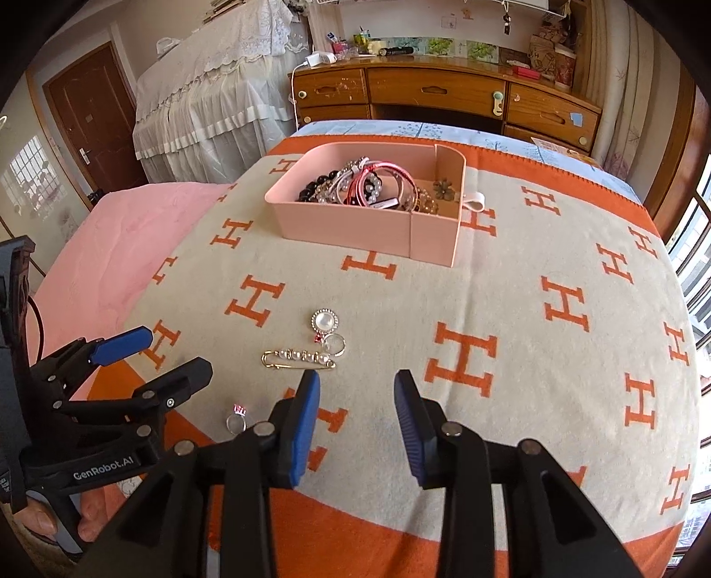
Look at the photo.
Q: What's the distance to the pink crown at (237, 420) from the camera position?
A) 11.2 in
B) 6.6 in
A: B
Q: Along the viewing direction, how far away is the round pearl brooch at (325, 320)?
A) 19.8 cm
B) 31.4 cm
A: A
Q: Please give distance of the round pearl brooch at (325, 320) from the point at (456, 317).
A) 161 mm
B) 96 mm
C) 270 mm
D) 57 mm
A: B
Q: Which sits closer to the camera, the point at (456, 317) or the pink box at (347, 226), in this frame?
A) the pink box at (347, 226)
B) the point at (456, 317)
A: B
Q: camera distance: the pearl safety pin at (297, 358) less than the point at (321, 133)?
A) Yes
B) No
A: A
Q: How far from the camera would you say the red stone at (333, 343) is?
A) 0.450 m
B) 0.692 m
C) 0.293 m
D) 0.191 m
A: D
